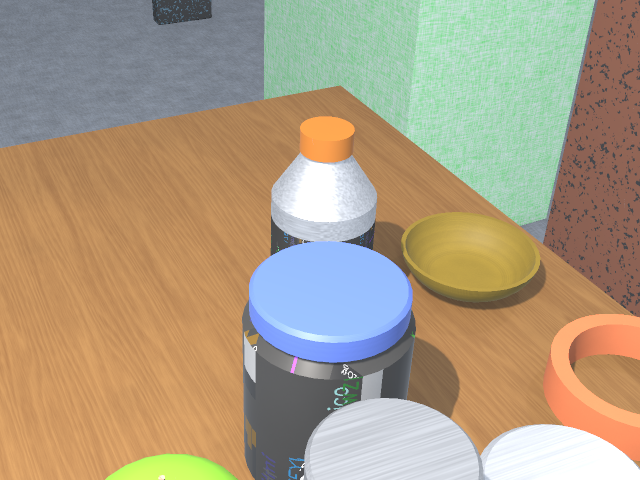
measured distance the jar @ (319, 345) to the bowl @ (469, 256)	26.6 cm
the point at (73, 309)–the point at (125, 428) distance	11.2 cm
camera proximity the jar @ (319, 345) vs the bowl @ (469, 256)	the jar
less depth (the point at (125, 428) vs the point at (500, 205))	the point at (125, 428)
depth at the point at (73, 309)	54.0 cm
